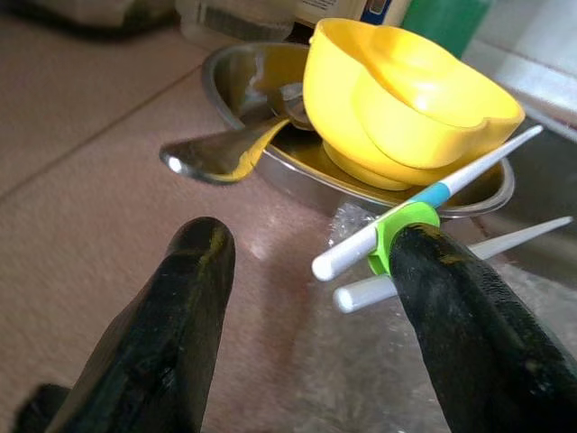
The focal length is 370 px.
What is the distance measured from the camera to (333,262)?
10.1cm

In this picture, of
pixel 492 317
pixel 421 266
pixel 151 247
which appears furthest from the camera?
pixel 151 247

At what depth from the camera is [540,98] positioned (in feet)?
1.506

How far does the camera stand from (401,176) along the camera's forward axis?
0.153 meters

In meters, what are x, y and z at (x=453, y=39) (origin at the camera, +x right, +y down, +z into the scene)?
(0.131, -0.141, 0.291)

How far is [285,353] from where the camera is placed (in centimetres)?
10.9

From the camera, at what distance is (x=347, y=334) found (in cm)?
11.7

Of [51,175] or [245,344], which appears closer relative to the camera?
[245,344]

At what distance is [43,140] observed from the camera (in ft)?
0.506

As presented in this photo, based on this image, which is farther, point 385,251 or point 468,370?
point 385,251

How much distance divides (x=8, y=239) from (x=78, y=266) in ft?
0.083

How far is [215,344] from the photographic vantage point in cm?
7.9

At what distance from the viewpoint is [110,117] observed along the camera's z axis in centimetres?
17.8

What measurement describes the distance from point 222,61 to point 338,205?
104 millimetres

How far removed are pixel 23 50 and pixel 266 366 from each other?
216mm

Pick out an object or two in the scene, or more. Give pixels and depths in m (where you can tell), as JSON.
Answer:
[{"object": "spoon", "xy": [216, 157]}, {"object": "steel dish", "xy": [288, 173], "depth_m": 0.141}]

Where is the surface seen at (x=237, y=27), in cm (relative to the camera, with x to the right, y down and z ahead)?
(-4.0, -13.8, 26.6)

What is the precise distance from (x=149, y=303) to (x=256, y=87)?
17.7 centimetres
